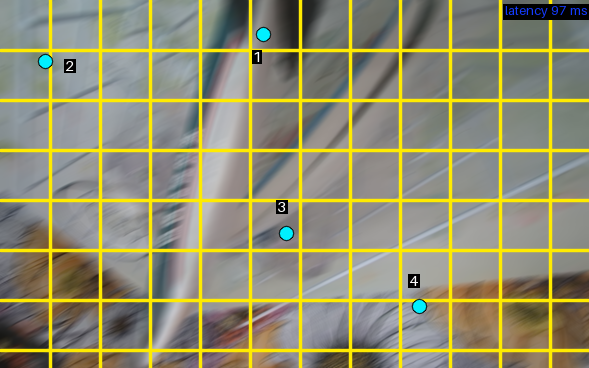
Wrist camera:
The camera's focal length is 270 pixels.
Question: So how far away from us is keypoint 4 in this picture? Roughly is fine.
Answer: 48 cm

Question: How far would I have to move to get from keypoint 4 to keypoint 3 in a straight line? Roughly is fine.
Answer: 33 cm

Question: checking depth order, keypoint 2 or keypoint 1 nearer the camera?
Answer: keypoint 1

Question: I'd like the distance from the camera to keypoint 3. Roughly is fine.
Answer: 28 cm

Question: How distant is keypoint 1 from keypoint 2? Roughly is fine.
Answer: 39 cm

